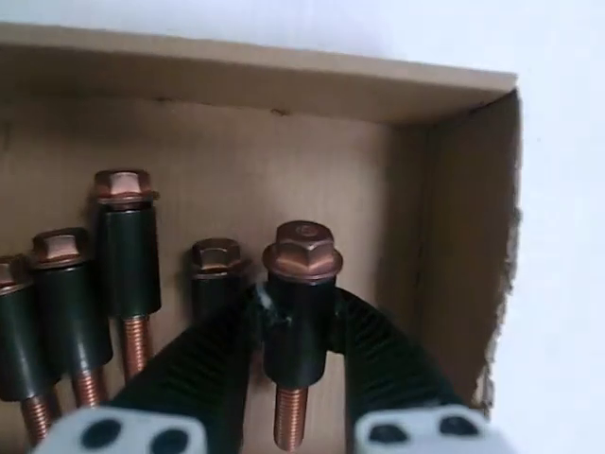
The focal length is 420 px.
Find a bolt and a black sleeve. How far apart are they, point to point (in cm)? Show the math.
Bolt: pixel (302, 250), depth ≈ 11.2 cm
Black sleeve: pixel (296, 340), depth ≈ 12.0 cm
Offset in the image plane ≈ 2.6 cm
Depth offset = 12.0 − 11.2 = 0.8 cm
Distance = √(offset in the image plane² + depth offset²) = √(2.6² + 0.8²) = 2.7 cm
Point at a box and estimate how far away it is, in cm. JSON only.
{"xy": [265, 84], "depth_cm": 11.9}
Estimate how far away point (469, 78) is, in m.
0.11
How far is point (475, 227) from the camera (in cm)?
13.5
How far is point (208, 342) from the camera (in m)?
0.10
